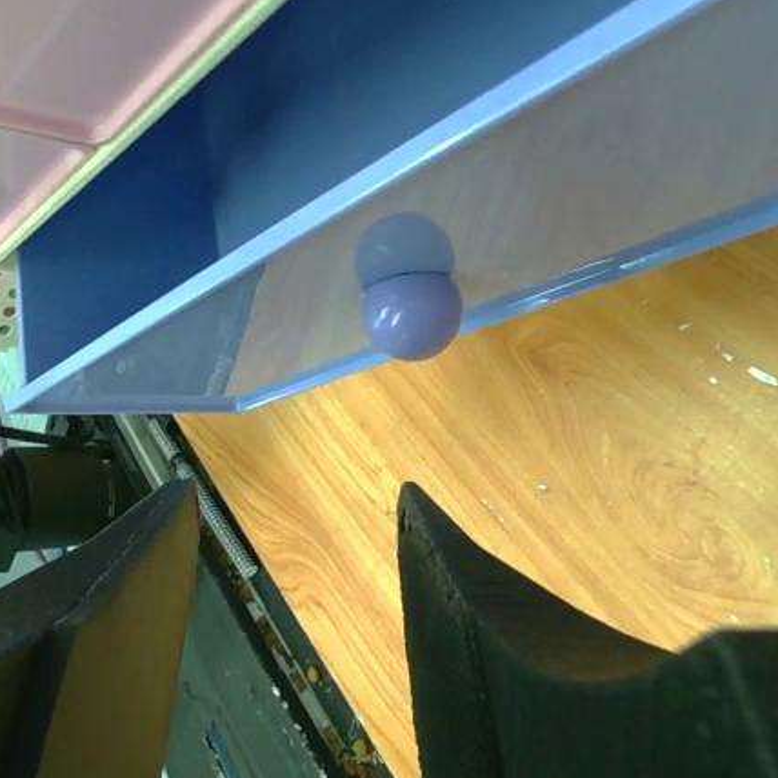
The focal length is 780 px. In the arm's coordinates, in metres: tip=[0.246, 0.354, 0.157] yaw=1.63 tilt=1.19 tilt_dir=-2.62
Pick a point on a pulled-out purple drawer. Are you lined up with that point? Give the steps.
Pulled-out purple drawer: at (651, 144)
Where the gripper would land if lowered straight down: (637, 493)
Error right in the image: about 0.071 m
Error up in the image: about 0.048 m
Image right, in the arm's axes = (cos(yaw), sin(yaw)) = (cos(1.63), sin(1.63)) = (-0.059, 0.998)
Image up, in the arm's axes = (-sin(yaw), cos(yaw)) = (-0.998, -0.059)
Move = error right * image right + error up * image up = 0.071 * (-0.059, 0.998) + 0.048 * (-0.998, -0.059) = (-0.052, 0.068) m
New position = tip + move = (0.246, 0.354) + (-0.052, 0.068) = (0.194, 0.422) m
Distance to move = sqrt((-0.052)^2 + 0.068^2) = 0.086 m
Lined up (within 0.02 m)? 0.086 >= 0.02, so no
